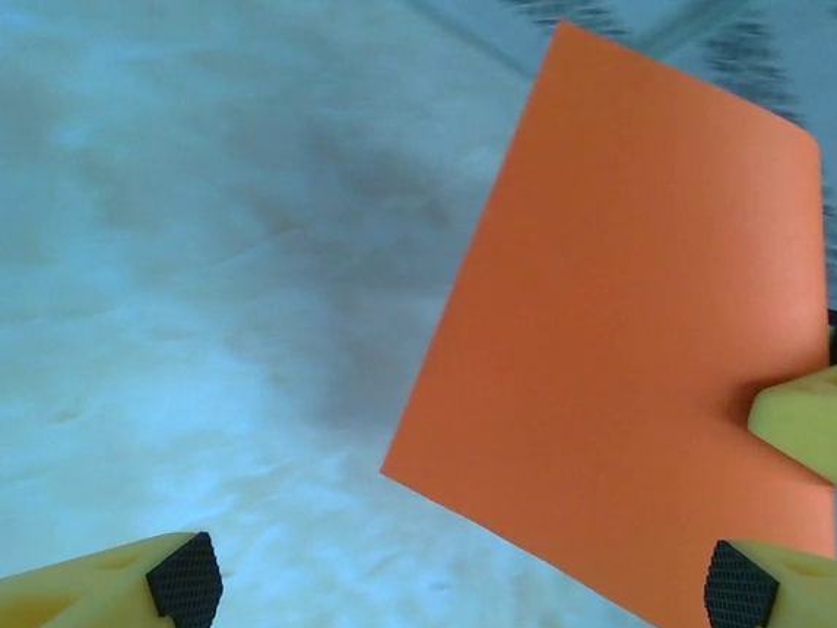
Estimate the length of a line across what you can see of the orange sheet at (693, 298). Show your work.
True size ≈ 17.2 cm
Edge pixels: (579, 578), (769, 113)
Apparent size = √((769 - 579)² + (578 - 113)²) = 502 px
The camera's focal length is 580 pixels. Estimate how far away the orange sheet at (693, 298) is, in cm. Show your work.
Depth = focal length · true size / apparent size = 580 · 17.2 / 502 = 19.9 cm
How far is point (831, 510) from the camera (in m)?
0.206
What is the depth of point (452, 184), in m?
0.500
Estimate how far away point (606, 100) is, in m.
0.186
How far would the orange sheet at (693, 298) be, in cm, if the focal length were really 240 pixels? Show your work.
Depth = focal length · true size / apparent size = 240 · 17.2 / 502 = 8.2 cm
